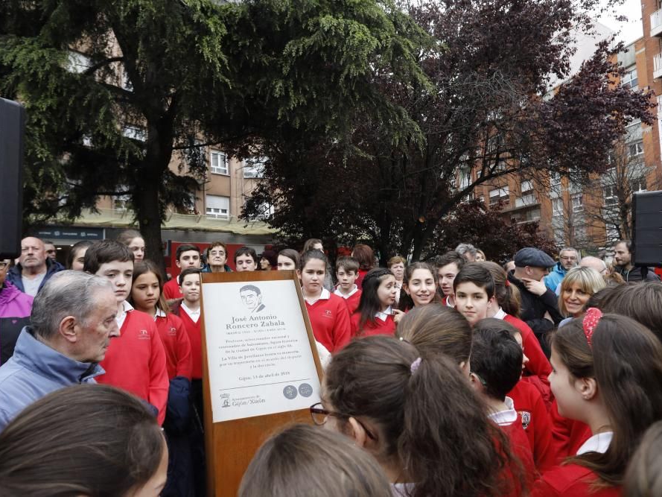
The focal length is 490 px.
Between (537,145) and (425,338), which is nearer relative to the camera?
(425,338)

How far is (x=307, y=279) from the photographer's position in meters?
4.83

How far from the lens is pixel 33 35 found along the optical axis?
9092mm

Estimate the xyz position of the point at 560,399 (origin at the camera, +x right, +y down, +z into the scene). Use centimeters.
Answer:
(95, 62, 203)

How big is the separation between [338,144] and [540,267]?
6419 millimetres

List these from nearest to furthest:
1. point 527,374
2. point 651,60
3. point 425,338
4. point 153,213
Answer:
point 425,338 → point 527,374 → point 153,213 → point 651,60

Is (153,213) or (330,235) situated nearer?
(153,213)

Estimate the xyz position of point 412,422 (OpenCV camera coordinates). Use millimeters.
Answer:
(249, 534, 1507)

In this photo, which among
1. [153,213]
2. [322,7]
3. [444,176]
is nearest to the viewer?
[322,7]

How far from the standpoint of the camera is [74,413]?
1183mm

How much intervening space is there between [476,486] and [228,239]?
21564mm

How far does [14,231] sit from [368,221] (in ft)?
39.7

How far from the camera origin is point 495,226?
48.8ft

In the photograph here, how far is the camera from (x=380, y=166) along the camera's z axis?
1335cm

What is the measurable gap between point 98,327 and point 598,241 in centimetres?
3432

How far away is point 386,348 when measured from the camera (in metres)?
1.71

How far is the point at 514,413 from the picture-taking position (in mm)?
2307

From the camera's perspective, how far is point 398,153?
514 inches

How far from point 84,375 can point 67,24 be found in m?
8.05

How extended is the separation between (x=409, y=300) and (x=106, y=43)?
8193mm

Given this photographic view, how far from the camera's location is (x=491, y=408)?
7.52 feet

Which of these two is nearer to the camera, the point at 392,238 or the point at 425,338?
the point at 425,338

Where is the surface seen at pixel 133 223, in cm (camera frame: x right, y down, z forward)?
(-526, -68, 1318)
